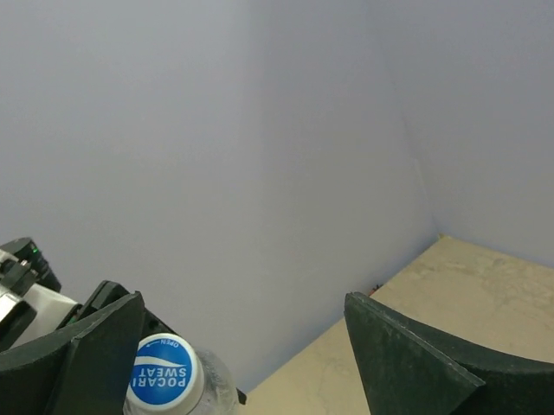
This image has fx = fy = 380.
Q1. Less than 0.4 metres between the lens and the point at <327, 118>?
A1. Nope

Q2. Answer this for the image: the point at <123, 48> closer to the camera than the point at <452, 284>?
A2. Yep

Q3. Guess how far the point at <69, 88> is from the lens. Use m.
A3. 0.545 metres

